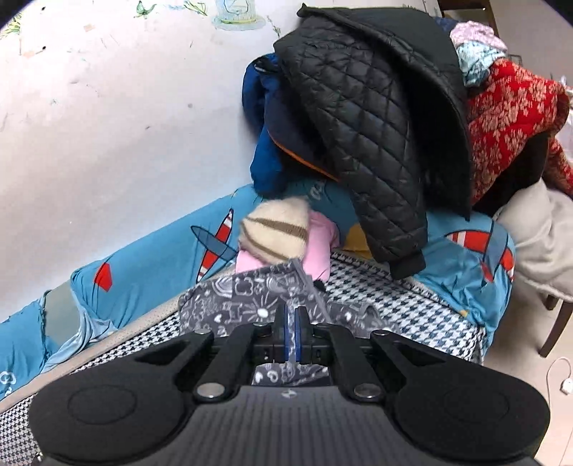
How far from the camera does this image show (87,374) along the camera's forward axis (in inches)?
2.00

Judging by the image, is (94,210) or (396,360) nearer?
(396,360)

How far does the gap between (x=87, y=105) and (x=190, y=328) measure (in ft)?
1.931

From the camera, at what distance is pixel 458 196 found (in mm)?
365

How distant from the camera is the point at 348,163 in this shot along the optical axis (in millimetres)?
410

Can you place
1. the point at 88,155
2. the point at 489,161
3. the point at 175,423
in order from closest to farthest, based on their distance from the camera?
1. the point at 175,423
2. the point at 489,161
3. the point at 88,155

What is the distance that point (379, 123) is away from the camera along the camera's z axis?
1.217ft

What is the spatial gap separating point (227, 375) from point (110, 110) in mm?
712

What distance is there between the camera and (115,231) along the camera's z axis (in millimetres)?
589

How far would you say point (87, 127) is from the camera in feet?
1.533

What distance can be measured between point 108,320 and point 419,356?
2.216ft

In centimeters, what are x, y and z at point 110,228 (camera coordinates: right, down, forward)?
(-45.9, -5.4, 57.9)

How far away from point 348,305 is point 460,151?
0.287 m

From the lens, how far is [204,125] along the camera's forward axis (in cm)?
66.1

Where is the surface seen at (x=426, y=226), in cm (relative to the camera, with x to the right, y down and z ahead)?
(23.2, -3.7, 40.7)

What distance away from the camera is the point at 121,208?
58.7cm

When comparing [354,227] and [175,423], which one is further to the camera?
[354,227]

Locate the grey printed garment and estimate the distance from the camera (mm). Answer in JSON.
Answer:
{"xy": [247, 297], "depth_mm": 401}
